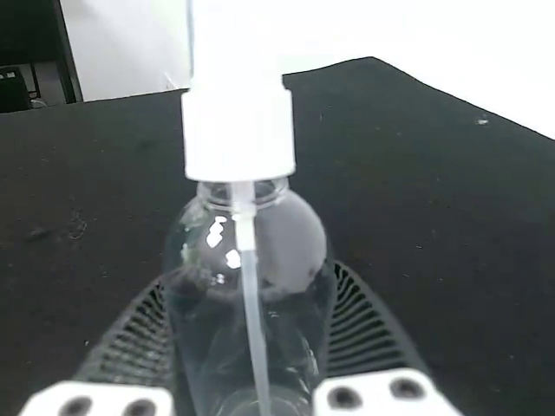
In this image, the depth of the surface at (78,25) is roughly 1.279 metres.
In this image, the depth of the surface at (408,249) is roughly 0.205 metres.
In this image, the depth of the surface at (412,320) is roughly 0.173 metres.
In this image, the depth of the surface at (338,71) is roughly 0.367 metres.
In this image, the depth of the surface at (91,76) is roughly 1.379 metres.
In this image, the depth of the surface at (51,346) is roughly 0.161 metres.
